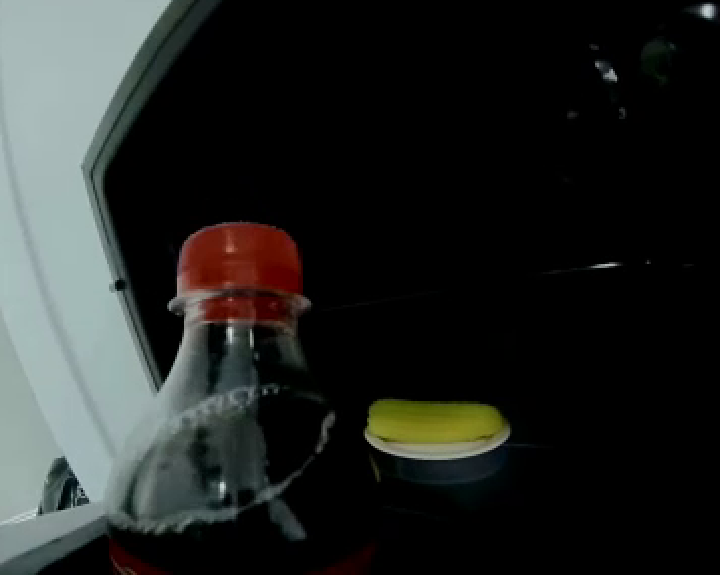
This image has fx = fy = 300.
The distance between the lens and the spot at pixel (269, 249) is 9cm.
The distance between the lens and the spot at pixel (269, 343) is 8cm.
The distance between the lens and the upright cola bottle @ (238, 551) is 5cm.
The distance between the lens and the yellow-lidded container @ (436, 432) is 33cm.
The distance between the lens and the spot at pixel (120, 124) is 14cm.
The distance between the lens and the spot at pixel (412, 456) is 32cm.
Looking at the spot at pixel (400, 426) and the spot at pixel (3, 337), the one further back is the spot at pixel (3, 337).
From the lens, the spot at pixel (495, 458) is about 31cm away.
